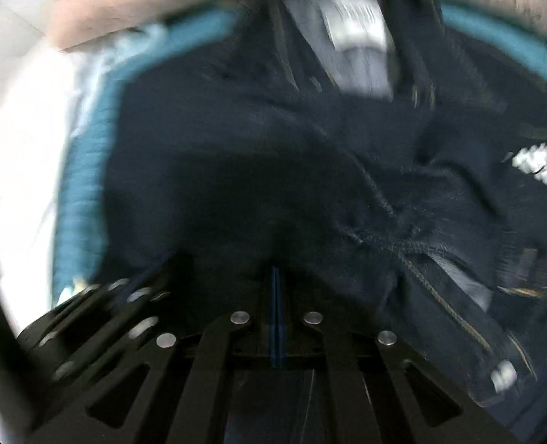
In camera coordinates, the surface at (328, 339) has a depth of 0.068 m.
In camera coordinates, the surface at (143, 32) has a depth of 0.209 m.
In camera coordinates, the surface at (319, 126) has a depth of 0.140 m.
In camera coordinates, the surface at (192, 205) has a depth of 0.156 m.
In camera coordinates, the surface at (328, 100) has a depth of 0.139 m.
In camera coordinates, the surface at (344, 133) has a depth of 0.137 m.
